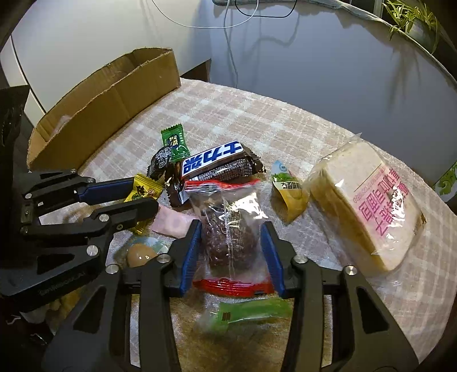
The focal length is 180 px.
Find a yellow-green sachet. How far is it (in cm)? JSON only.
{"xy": [288, 192], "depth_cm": 12.0}
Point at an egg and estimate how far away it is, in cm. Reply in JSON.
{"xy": [140, 255], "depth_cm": 10.4}
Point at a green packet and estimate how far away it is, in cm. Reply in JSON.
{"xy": [251, 312], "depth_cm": 8.2}
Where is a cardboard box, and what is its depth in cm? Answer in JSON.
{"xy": [114, 97], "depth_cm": 16.3}
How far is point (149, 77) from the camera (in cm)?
18.7
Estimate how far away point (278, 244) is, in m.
0.090
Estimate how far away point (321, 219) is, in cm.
12.7
